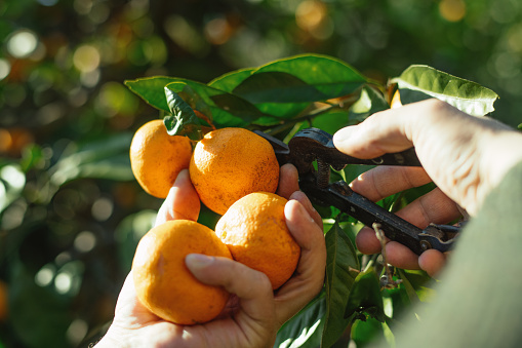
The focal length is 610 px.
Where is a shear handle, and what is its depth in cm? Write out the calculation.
Pixel: (379, 217)
Opposite edges: (299, 182), (449, 247)
Size in pixels = sqrt((449 - 299)^2 + (247 - 182)^2) = 163 px
Real size ≈ 11.5 cm
Distance = focal length * real size / size in pixels = 610 * 11.5 / 163 = 43.0 cm
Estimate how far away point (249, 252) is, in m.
0.391
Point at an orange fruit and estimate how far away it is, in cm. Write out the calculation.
Pixel: (174, 274)
Opposite edges: (166, 222), (189, 324)
Size in pixels = sqrt((189 - 166)^2 + (324 - 222)^2) = 105 px
Real size ≈ 6.4 cm
Distance = focal length * real size / size in pixels = 610 * 6.4 / 105 = 37.2 cm
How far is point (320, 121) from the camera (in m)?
0.531
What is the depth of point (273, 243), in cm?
39.1
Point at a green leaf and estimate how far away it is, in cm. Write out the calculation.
Pixel: (300, 80)
Opposite edges: (234, 88), (362, 75)
Size in pixels = sqrt((362 - 234)^2 + (88 - 75)^2) = 129 px
Real size ≈ 10.9 cm
Distance = focal length * real size / size in pixels = 610 * 10.9 / 129 = 51.5 cm
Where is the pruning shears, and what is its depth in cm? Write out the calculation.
Pixel: (349, 198)
Opposite edges: (256, 132), (449, 247)
Size in pixels = sqrt((449 - 256)^2 + (247 - 132)^2) = 225 px
Real size ≈ 16.1 cm
Distance = focal length * real size / size in pixels = 610 * 16.1 / 225 = 43.6 cm
